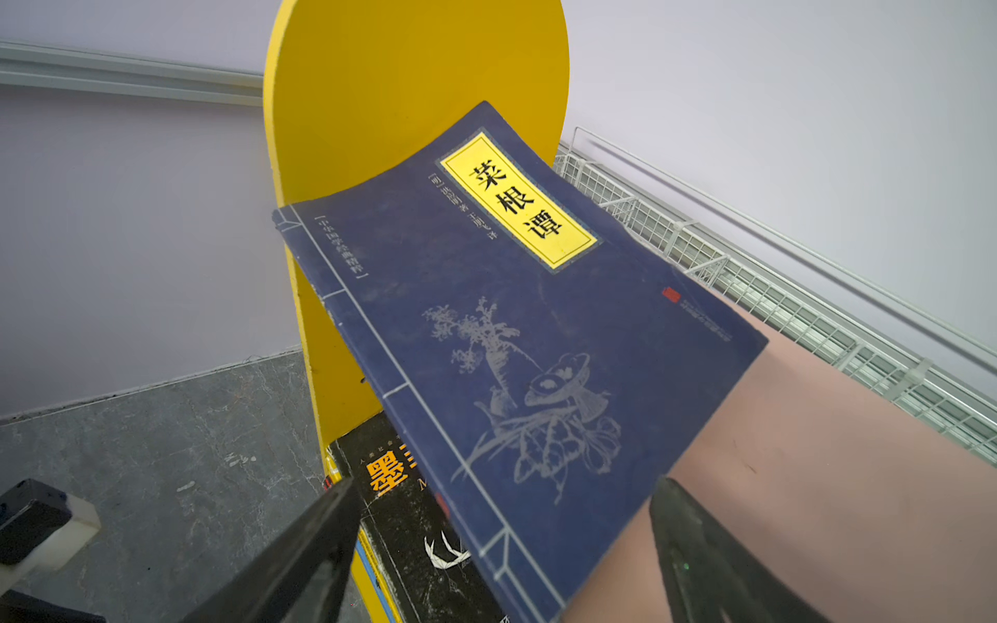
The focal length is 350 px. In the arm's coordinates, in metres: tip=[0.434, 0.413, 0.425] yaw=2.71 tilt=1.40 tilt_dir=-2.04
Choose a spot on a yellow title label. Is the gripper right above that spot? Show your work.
Yellow title label: pixel (519, 201)
Spot straight below the gripper: (498, 502)
Offset right in the picture: about 0.003 m
Offset up in the picture: about 0.127 m
Picture right, in the arm's axes = (cos(yaw), sin(yaw)) = (cos(2.71), sin(2.71)) = (-0.908, 0.418)
Picture up, in the arm's axes = (-sin(yaw), cos(yaw)) = (-0.418, -0.908)
Move = offset right * picture right + offset up * picture up = 0.003 * (-0.908, 0.418) + 0.127 * (-0.418, -0.908) = (-0.056, -0.114) m
Target = tip + move = (0.434, 0.413) + (-0.056, -0.114) = (0.378, 0.299) m
Distance to move = sqrt((-0.056)^2 + (-0.114)^2) = 0.127 m
Lined up (within 0.02 m)? 0.127 >= 0.02, so no
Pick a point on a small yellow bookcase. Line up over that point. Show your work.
Small yellow bookcase: pixel (416, 81)
Spot straight below the gripper: (498, 502)
Offset right in the picture: about -0.058 m
Offset up in the picture: about 0.159 m
Picture right, in the arm's axes = (cos(yaw), sin(yaw)) = (cos(2.71), sin(2.71)) = (-0.908, 0.418)
Picture up, in the arm's axes = (-sin(yaw), cos(yaw)) = (-0.418, -0.908)
Move = offset right * picture right + offset up * picture up = -0.058 * (-0.908, 0.418) + 0.159 * (-0.418, -0.908) = (-0.014, -0.169) m
Target = tip + move = (0.434, 0.413) + (-0.014, -0.169) = (0.420, 0.244) m
Distance to move = sqrt((-0.014)^2 + (-0.169)^2) = 0.170 m
Already lined up (within 0.02 m)? 0.170 >= 0.02, so no
